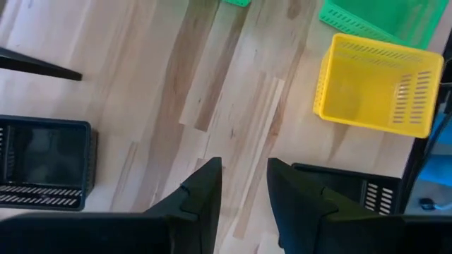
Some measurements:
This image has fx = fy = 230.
The yellow basket at [378, 83] is located three hundred forty-eight millimetres from the end effector's fingertips.
Distance from the fingertips to the green basket at [394, 21]: four hundred two millimetres.
The distance separating the black basket at [47, 145] from the fingertips is three hundred forty-nine millimetres.
